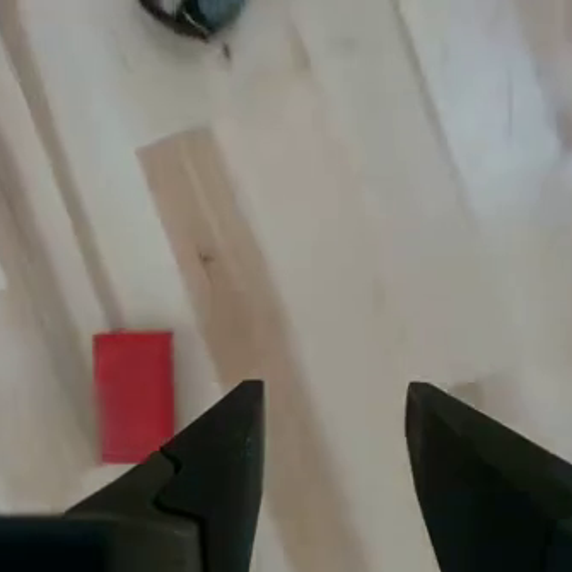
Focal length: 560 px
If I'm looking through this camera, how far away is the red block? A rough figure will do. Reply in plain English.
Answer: It's 0.25 metres away.
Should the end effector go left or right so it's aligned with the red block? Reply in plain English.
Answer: Going by the photo, left.
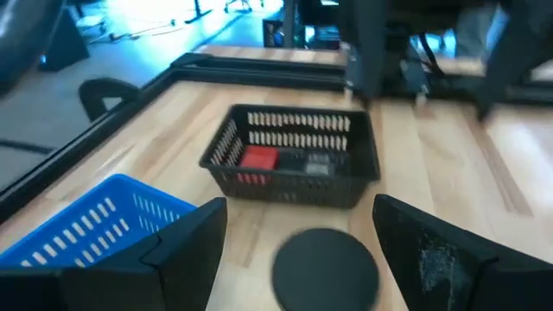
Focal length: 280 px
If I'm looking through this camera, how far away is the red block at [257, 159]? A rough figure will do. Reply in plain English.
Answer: It's 0.31 metres away.
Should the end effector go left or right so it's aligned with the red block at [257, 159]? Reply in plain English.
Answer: Going by the photo, left.
